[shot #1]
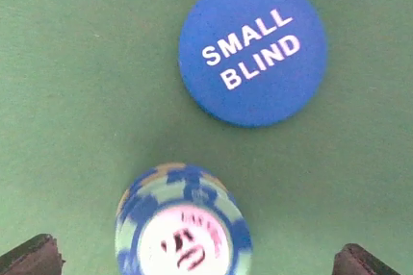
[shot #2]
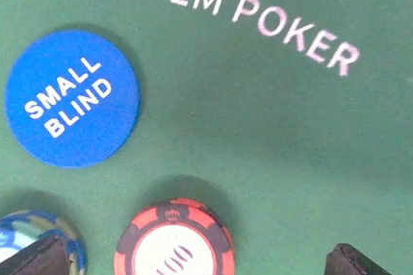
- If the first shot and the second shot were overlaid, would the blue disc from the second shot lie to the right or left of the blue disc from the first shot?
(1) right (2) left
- (2) left
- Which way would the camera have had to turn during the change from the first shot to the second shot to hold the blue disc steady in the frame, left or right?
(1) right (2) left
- (2) left
